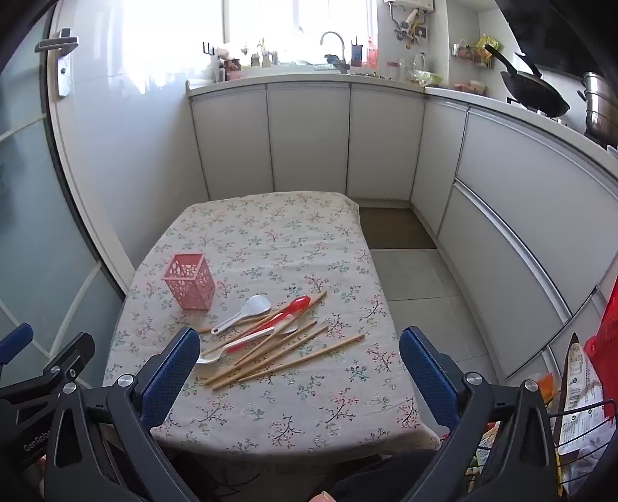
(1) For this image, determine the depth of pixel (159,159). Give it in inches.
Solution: 30.9in
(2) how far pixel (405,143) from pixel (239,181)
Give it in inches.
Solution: 37.3in
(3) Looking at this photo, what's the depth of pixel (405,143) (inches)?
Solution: 42.6in
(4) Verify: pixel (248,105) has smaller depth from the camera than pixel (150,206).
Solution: No
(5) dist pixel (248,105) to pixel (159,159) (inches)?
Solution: 20.2in
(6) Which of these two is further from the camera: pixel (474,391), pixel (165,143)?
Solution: Pixel (165,143)
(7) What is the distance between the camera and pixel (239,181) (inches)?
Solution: 49.8in
